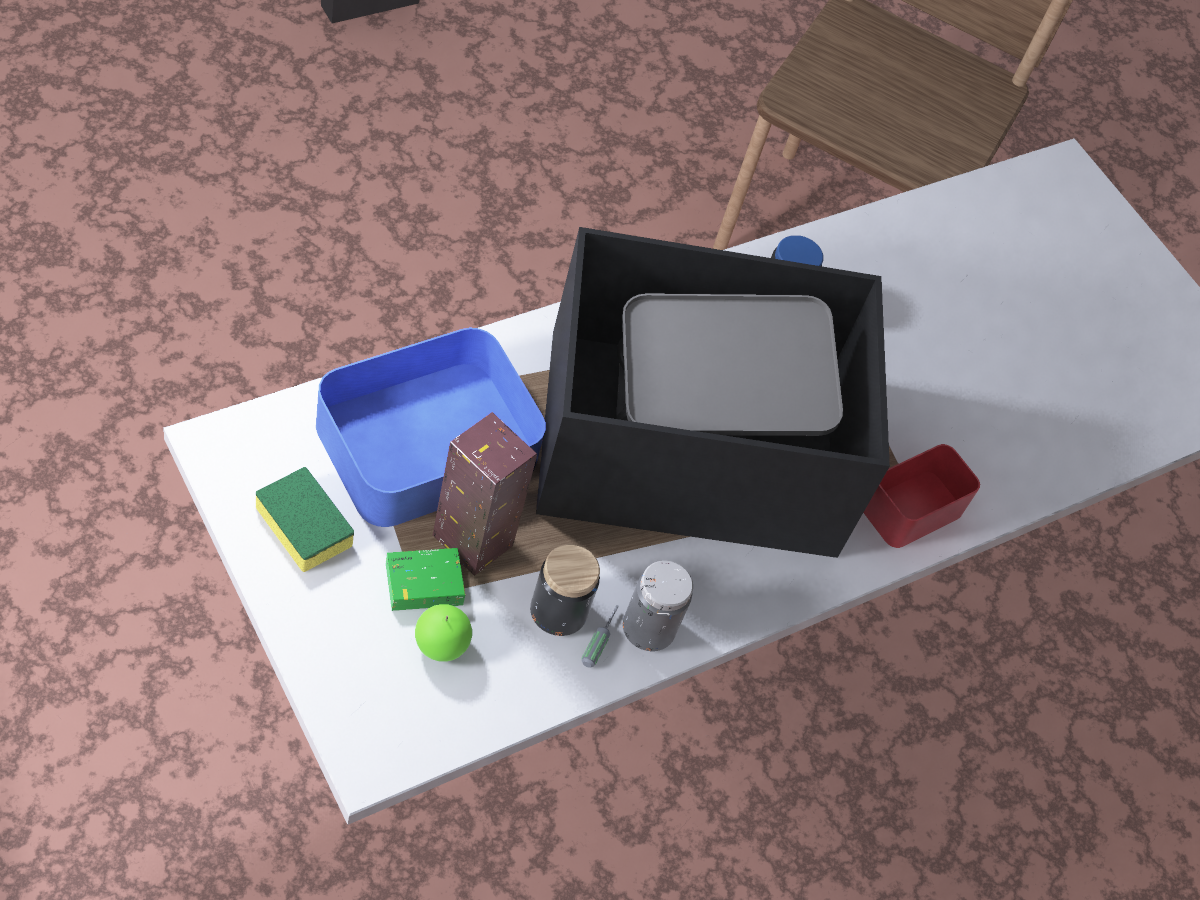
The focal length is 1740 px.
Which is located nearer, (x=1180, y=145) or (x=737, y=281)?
(x=737, y=281)

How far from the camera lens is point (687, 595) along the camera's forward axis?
81.40 inches

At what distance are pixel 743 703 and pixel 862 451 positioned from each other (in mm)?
998

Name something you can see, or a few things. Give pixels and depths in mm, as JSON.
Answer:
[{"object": "sponge", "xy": [304, 519], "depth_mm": 2129}]

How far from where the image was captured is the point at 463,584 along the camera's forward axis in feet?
6.978

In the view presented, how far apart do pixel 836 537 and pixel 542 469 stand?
0.388m

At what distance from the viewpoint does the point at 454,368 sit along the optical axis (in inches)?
91.96

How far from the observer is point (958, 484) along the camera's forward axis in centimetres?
234.4

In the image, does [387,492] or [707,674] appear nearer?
[387,492]

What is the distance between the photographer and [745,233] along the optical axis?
3720 millimetres

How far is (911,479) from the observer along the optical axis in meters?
2.367

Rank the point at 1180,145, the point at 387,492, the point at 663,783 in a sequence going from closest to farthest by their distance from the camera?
1. the point at 387,492
2. the point at 663,783
3. the point at 1180,145

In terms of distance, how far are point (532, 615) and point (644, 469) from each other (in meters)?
0.226

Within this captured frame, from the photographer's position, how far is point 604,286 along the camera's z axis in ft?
7.566

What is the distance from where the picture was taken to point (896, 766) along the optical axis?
3.073 metres

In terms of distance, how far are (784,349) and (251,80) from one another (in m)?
1.909

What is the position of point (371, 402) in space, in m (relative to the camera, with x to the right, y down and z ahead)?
(-0.299, -0.062, 2.282)

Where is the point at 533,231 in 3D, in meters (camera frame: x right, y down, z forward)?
(-0.138, -0.454, 3.618)
